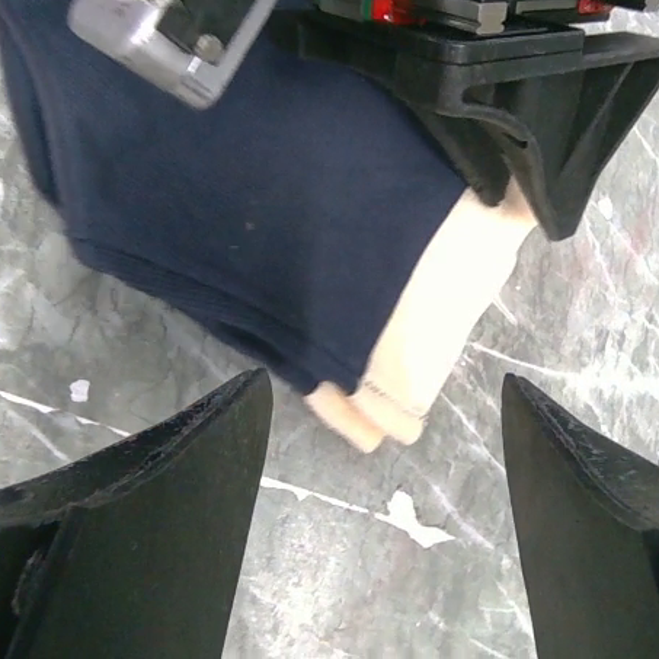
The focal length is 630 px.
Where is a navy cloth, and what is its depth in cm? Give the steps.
Pixel: (259, 207)
Opposite edges: (0, 53), (407, 276)
Size in pixels = sqrt((407 - 0)^2 + (276 - 53)^2) = 464 px
Physical size: about 15.7 cm
Distance from the camera = focal length * physical size / size in pixels = 630 * 15.7 / 464 = 21.3 cm
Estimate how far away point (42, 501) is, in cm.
7.3
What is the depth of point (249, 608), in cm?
22.2
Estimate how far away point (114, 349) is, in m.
0.211
